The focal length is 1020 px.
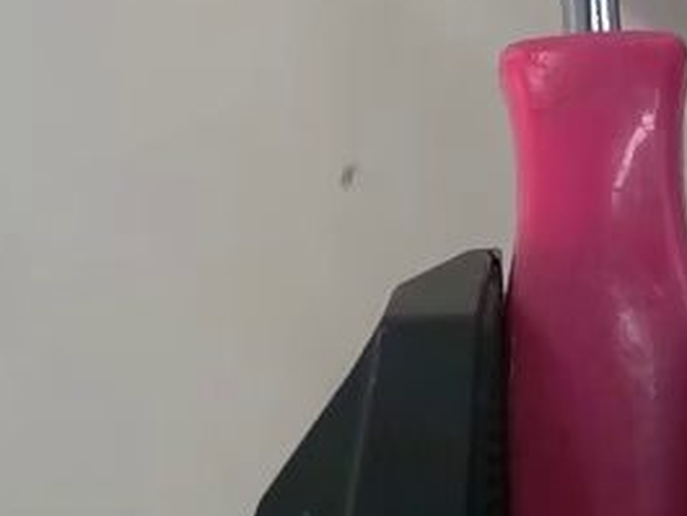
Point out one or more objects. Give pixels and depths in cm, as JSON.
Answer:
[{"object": "screwdriver", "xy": [594, 154], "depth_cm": 8.9}]

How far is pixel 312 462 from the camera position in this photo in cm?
6.9

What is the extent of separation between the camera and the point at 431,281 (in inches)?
3.62

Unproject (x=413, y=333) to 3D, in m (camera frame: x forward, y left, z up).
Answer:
(0.078, -0.005, -0.006)

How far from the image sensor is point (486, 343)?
0.078m

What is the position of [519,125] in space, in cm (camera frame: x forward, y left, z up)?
(9.5, -1.7, 1.2)

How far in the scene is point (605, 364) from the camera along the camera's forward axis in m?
0.081

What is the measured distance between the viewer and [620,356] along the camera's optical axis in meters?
0.080

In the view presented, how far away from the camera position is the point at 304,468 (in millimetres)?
68

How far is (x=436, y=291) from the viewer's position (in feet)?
0.290

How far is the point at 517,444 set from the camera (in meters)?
0.082
